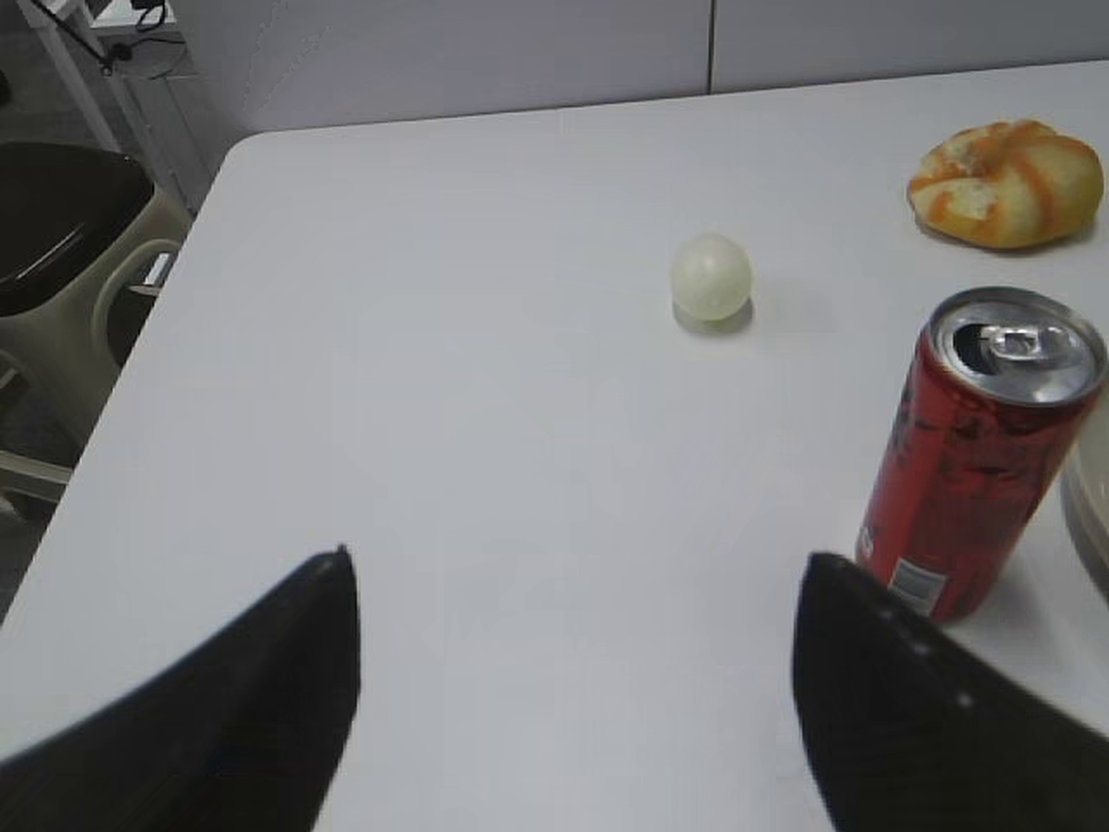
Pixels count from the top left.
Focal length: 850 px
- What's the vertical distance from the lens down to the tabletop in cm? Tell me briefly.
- It's 35.4 cm up.
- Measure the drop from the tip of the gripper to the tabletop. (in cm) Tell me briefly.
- The tips are 24.4 cm up.
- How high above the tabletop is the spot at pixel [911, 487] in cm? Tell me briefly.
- Its height is 8.6 cm.
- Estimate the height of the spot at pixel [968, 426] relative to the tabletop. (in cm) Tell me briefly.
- It's 12.9 cm up.
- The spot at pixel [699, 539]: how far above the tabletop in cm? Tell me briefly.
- It's 0.0 cm up.
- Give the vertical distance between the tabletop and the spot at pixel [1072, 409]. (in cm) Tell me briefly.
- Its height is 14.1 cm.
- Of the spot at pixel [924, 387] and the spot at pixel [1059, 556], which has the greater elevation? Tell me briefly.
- It's the spot at pixel [924, 387].
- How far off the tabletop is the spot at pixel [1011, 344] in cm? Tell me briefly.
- It's 14.4 cm up.
